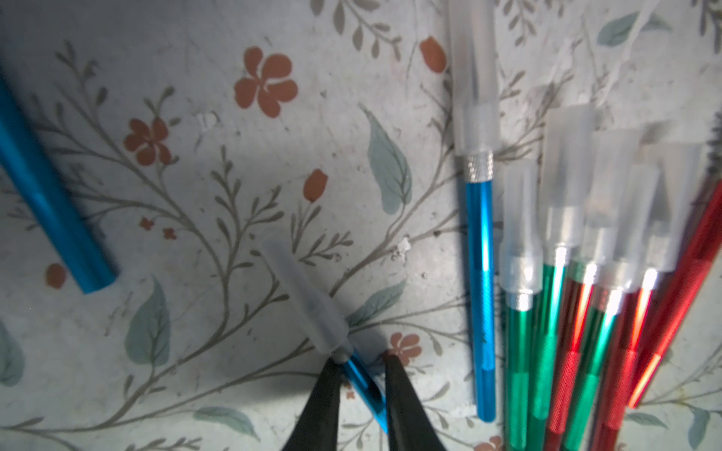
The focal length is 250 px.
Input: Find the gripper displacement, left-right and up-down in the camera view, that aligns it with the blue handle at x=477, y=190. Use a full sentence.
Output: Aligning the claw with the blue handle at x=477, y=190 in the end effector's frame takes 3.5 cm to the right and 6.2 cm up.
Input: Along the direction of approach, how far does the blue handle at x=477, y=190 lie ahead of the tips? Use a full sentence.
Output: Ignoring sideways offset, the blue handle at x=477, y=190 is ahead of the fingertips along the approach axis by 1.0 cm.
